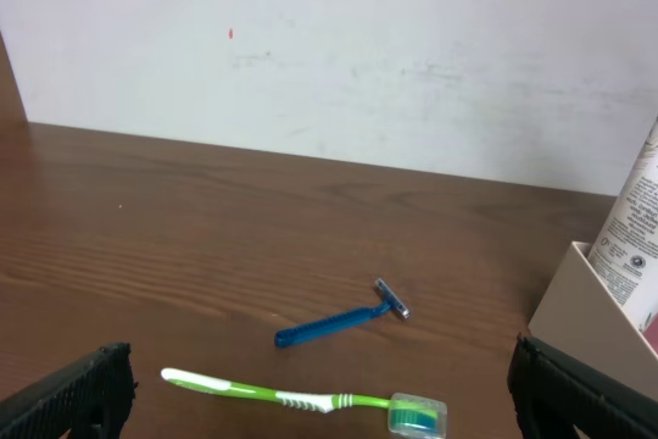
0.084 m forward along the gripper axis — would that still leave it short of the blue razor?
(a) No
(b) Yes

(b)

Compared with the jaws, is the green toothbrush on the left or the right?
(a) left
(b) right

(b)

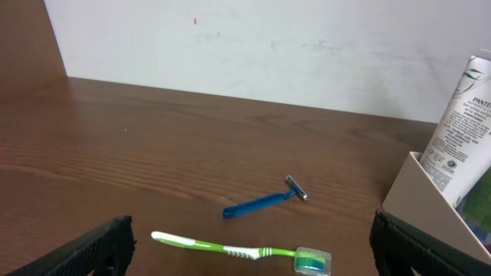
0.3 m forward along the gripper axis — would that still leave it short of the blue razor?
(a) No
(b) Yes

(a)

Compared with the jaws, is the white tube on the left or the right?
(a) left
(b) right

(b)

